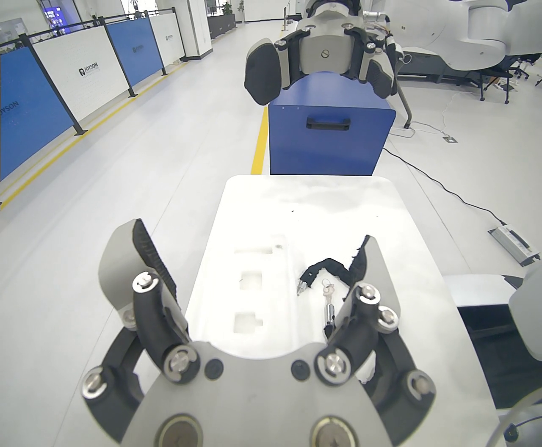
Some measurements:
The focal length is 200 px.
- What depth would a depth sensor at the camera report for the point at <443, 73> (m)? Answer in a sentence.
- The camera sees the point at <443, 73> at a depth of 3.15 m.
- camera distance: the point at <148, 225> less than the point at <64, 196>? (yes/no)
- yes
- Next, the distance between the point at <148, 225> and the point at <239, 31>. I need it in m. Answer in a sentence.
- The estimated distance from the point at <239, 31> to the point at <148, 225> is 7.67 m.
- I want the one farther from the camera, the point at <168, 83> or the point at <293, 210>. Answer in a sentence.
- Measured from the camera, the farther of the point at <168, 83> and the point at <293, 210> is the point at <168, 83>.
- Measure the point at <293, 210> to the point at <443, 73>, straight line. I need it in m. Answer in a sentence.
- Measured point to point, the point at <293, 210> and the point at <443, 73> are 4.70 m apart.
- Please identify which of the point at <151, 153> and the point at <239, 31> is nearest the camera. Answer in a sentence.
- Between the point at <239, 31> and the point at <151, 153>, the nearer to the camera turns out to be the point at <151, 153>.
